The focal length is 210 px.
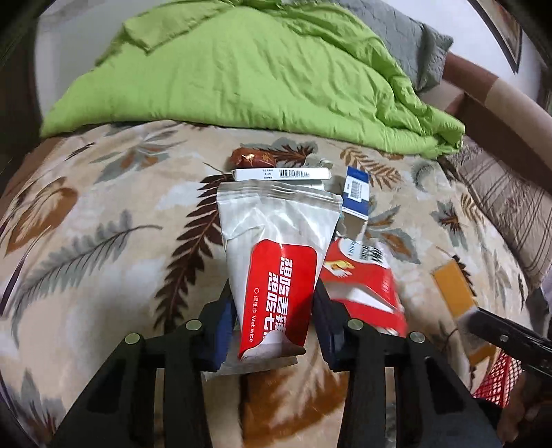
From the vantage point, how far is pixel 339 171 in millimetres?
344

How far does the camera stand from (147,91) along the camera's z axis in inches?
11.88

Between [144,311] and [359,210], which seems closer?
[144,311]

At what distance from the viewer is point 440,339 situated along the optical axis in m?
0.160

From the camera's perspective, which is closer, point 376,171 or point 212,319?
point 212,319

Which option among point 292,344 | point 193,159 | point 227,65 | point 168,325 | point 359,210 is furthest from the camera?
point 227,65

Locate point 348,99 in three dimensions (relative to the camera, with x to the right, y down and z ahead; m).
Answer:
(0.196, -0.348, 0.467)

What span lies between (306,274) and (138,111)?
44.0 centimetres

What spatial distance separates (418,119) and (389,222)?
1.570 ft

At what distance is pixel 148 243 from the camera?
0.588 ft

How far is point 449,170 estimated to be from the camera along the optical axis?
0.506 meters

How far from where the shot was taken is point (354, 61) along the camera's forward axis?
456 millimetres

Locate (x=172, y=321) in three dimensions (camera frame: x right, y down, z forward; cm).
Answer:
(-8.1, 7.2, 14.2)

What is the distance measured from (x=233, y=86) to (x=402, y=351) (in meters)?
0.463

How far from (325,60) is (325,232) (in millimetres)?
573

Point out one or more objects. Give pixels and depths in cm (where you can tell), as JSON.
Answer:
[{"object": "brown wrapper", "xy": [250, 159], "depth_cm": 26.9}, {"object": "long white barcoded box", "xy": [281, 173], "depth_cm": 23.2}, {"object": "wet-wipe packet", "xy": [276, 262], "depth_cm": 9.8}, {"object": "red mesh basket", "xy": [493, 386]}, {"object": "green duvet", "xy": [259, 79], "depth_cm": 37.5}]

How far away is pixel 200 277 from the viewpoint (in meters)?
0.176

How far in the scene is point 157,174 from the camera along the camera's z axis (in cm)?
23.7
